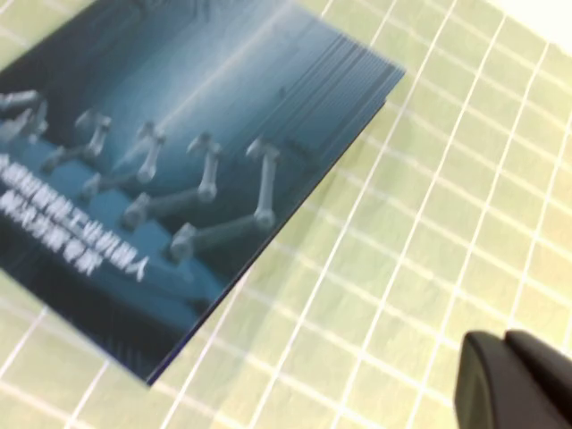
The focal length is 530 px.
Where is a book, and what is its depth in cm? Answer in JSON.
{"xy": [169, 162], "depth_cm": 36.5}
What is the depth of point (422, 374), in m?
0.375
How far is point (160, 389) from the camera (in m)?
0.325
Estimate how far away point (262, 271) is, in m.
0.368
